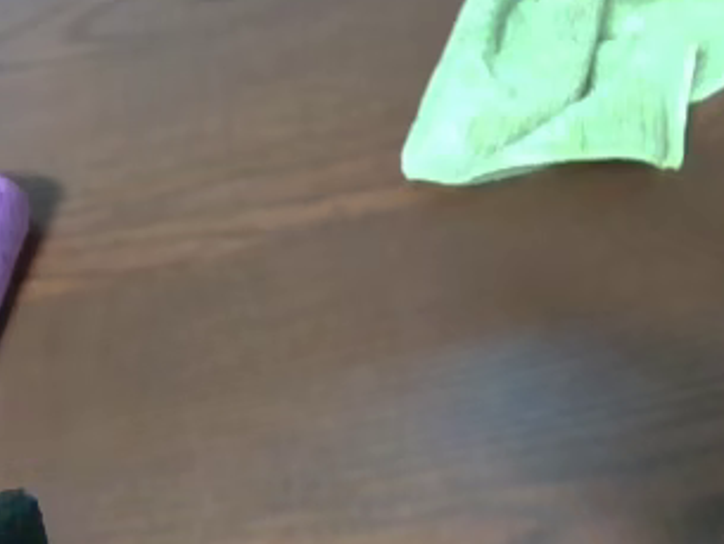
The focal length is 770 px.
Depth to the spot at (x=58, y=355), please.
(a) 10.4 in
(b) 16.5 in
(b) 16.5 in

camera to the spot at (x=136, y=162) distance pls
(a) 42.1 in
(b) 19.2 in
(b) 19.2 in

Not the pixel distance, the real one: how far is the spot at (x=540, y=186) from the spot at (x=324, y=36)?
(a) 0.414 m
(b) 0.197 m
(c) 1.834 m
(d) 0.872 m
(b) 0.197 m

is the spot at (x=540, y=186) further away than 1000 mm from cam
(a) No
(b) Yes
(a) No

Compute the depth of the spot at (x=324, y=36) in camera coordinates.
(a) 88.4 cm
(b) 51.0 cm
(b) 51.0 cm

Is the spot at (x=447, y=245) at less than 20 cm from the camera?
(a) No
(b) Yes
(a) No

